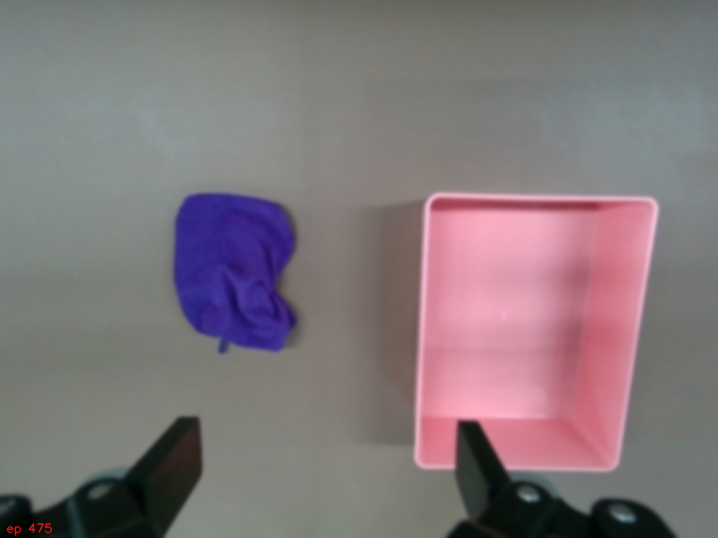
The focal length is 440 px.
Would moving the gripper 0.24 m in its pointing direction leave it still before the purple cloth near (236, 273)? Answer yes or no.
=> yes
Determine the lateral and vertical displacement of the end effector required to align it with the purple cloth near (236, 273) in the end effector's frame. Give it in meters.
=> 0.141 to the left, 0.014 up
